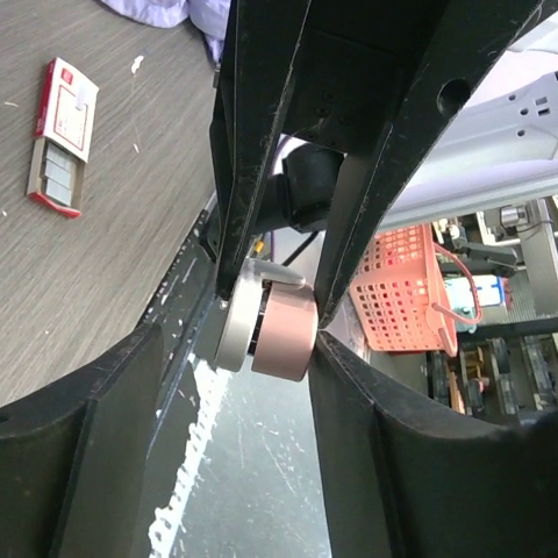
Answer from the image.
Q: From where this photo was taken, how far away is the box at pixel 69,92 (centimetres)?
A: ~32.8cm.
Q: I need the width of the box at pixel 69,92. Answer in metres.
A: ~0.040m.
